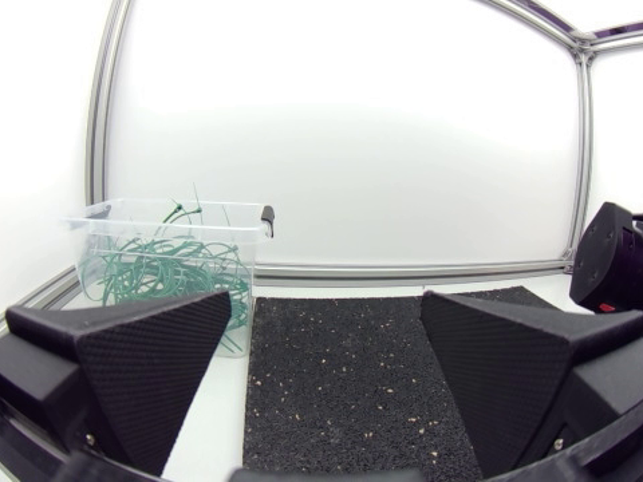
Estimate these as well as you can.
Prompt: How far is point [527, 32] from where the picture was taken?
Response: About 22.5 inches from the camera.

Prompt: Which one's further back, point [356, 308] or point [394, 354]?
Response: Farther: point [356, 308]

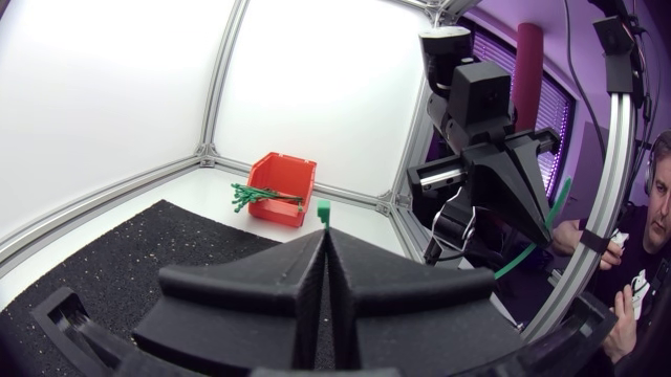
Prompt: How far is point [222, 62] from where the picture was taken?
Response: About 28.3 inches from the camera.

Prompt: Which one's further back, point [410, 329] or point [342, 65]?
Response: Farther: point [342, 65]

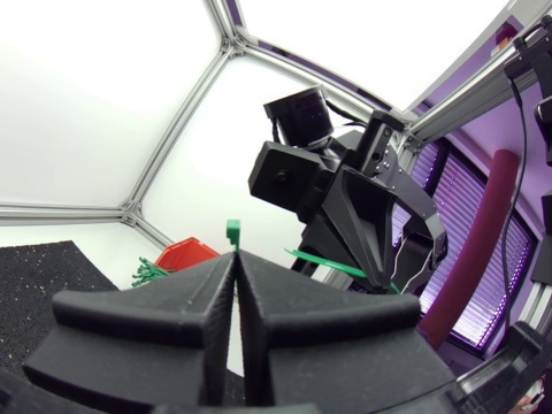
Prompt: How far is point [163, 62] from where the picture was taken?
Response: About 23.6 inches from the camera.

Prompt: Which one's further back, point [155, 140] or point [90, 81]?
Response: Farther: point [155, 140]

